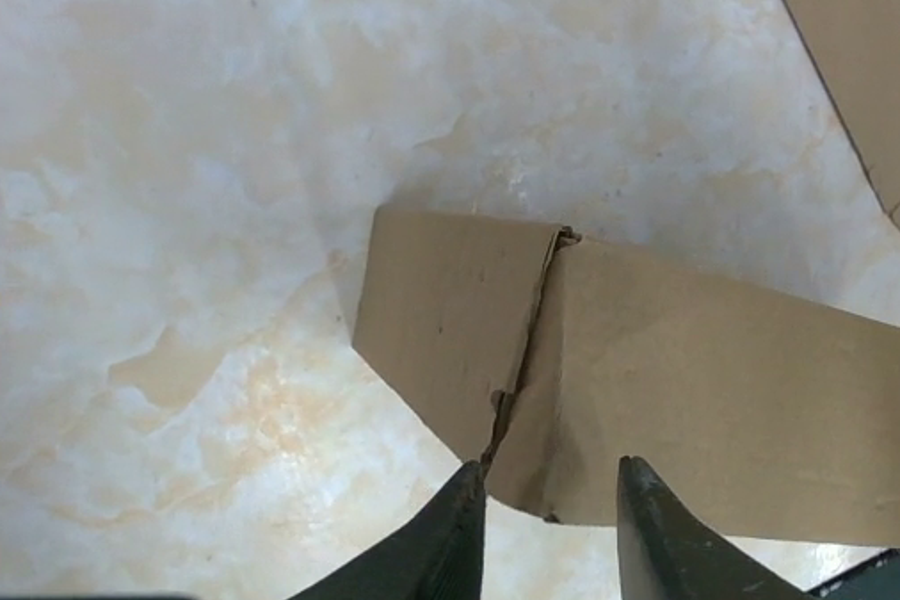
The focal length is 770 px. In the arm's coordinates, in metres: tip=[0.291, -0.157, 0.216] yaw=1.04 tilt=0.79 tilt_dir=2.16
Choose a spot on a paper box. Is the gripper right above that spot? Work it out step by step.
Paper box: at (838, 429)
Where the gripper would land: (534, 462)
Offset right in the image ≈ 0.088 m
Offset up in the image ≈ -0.003 m
Image right, in the arm's axes = (cos(yaw), sin(yaw)) = (cos(1.04), sin(1.04)) = (0.506, 0.862)
Image up, in the arm's axes = (-sin(yaw), cos(yaw)) = (-0.862, 0.506)
Move = offset right × image right + offset up × image up = 0.088 × (0.506, 0.862) + (-0.003) × (-0.862, 0.506) = (0.047, 0.074) m
Goal = tip + move = (0.291, -0.157) + (0.047, 0.074) = (0.338, -0.083) m
Length of the move = √(0.047² + 0.074²) = 0.088 m
Lined up (within 0.02 m)? 0.088 ≥ 0.02, so no
